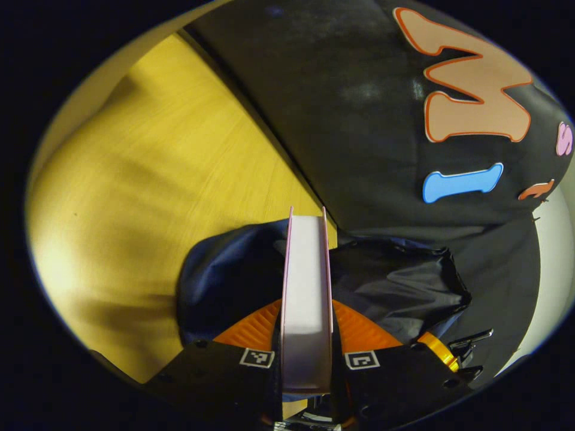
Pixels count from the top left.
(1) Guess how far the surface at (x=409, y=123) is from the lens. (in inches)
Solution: 10.8
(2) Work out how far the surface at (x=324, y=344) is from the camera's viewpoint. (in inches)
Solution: 3.5
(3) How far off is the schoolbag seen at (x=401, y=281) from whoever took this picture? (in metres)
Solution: 0.195
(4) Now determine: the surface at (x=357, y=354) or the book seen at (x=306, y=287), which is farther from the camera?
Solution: book seen at (x=306, y=287)
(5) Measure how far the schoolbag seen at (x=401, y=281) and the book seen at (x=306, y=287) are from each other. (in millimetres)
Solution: 152
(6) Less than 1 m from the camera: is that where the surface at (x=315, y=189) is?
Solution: Yes.
